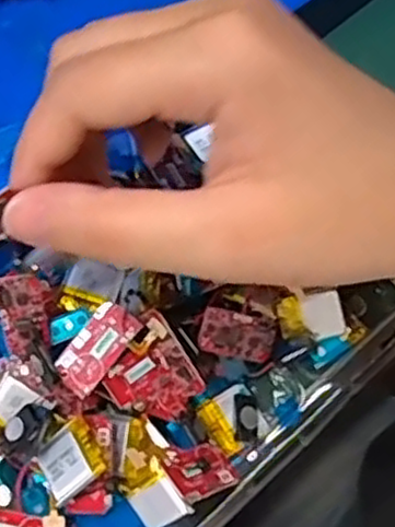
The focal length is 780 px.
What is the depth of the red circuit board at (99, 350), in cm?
24.3
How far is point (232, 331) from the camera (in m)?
0.252
